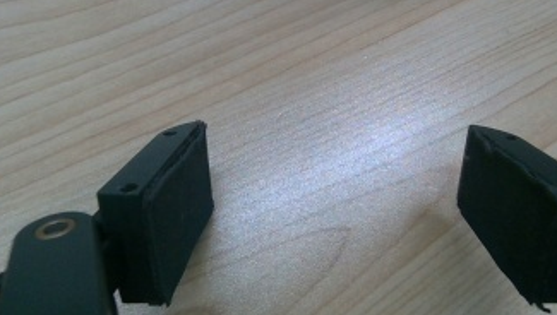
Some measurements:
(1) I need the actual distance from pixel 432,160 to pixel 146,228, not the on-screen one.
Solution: 86mm
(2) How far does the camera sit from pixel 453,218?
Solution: 105mm
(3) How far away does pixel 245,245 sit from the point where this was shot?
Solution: 100mm
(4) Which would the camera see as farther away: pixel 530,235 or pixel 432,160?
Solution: pixel 432,160
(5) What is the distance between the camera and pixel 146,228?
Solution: 67mm
